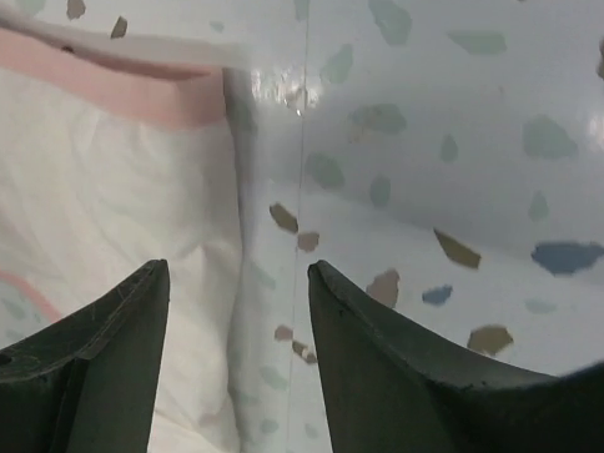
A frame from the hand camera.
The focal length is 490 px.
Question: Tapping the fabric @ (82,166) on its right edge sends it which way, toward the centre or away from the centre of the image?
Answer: away from the centre

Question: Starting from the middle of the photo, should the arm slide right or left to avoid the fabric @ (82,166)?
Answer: right

